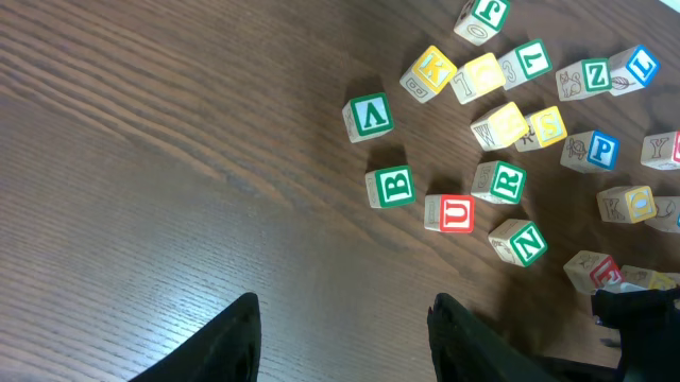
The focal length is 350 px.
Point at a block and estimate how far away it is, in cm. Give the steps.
Location: (426, 79)
Endpoints: (410, 93), (446, 57)
Size in pixels = √((446 - 410)² + (93 - 57)²) = 51 px
Physical size ≈ 4.0 cm
Distance from the camera = focal length × physical size / size in pixels = 350 × 4.0 / 51 = 27.5 cm
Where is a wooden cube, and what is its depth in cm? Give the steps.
Location: (502, 126)
Endpoints: (490, 112), (510, 144)
Size in pixels = √((510 - 490)² + (144 - 112)²) = 38 px
Physical size ≈ 3.3 cm
Distance from the camera = focal length × physical size / size in pixels = 350 × 3.3 / 38 = 30.4 cm
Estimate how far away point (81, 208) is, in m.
0.256
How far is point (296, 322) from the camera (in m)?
0.284
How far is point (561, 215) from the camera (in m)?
0.334
